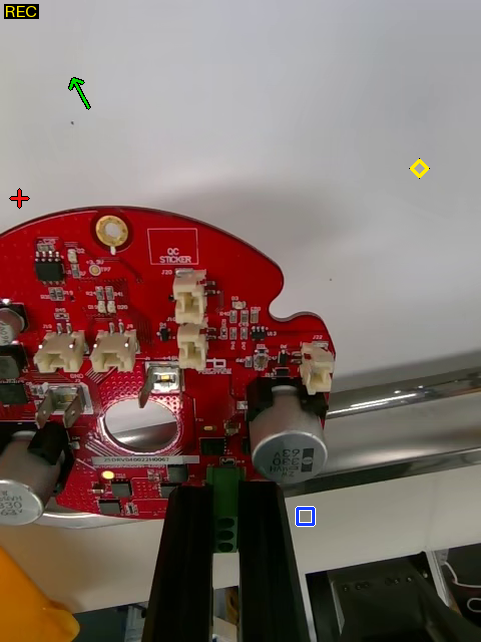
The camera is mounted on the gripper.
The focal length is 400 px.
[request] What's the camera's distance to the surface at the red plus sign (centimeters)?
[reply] 11.7 centimeters
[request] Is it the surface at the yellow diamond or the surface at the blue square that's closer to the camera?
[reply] The surface at the yellow diamond
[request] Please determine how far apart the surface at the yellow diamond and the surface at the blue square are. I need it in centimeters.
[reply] 18.5 centimeters
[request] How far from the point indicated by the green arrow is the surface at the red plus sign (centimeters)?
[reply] 3.8 centimeters
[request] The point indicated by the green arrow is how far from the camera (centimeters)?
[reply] 10.2 centimeters
